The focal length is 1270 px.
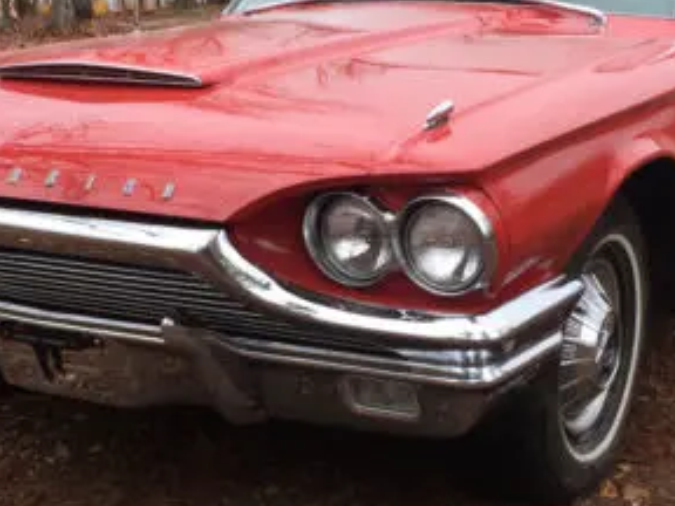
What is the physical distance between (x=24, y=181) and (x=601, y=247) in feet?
4.47

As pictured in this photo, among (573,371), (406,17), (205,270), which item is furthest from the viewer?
(406,17)

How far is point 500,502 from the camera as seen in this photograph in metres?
3.16

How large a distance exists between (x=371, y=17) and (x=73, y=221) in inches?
61.3

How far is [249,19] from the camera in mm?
4128

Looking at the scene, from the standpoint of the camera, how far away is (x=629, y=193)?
127 inches

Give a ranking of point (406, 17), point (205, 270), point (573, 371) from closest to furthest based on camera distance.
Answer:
point (205, 270)
point (573, 371)
point (406, 17)

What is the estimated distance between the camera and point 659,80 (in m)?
3.10

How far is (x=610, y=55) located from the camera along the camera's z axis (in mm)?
3178

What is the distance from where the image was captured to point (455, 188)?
2352mm

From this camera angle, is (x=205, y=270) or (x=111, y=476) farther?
(x=111, y=476)

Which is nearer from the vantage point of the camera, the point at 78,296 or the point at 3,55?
the point at 78,296

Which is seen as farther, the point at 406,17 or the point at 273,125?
the point at 406,17

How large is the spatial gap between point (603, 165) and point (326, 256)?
0.73 metres

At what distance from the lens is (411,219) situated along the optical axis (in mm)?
2385

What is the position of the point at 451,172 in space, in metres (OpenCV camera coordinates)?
(0.21, -0.15, 2.30)

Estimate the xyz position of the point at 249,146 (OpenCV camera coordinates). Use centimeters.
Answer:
(-17, -20, 244)

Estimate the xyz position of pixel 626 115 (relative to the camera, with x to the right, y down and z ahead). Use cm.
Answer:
(66, -31, 292)

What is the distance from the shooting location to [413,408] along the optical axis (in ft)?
8.12

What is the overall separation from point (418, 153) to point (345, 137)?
160mm

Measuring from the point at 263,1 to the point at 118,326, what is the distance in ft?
7.12

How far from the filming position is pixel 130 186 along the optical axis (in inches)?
97.4

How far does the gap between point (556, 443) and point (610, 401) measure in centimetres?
45
